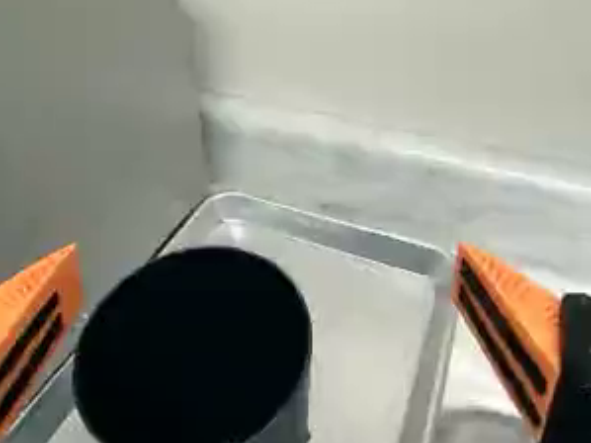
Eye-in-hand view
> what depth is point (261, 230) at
Approx. 45.7 cm.
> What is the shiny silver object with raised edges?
A metal baking tray
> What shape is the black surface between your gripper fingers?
It is round, looking like a slightly tilted oval from here.
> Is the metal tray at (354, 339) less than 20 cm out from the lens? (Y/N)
N.
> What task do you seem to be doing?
I seem to be picking up or placing a dark, round object at the metal tray, though one image can't show which.
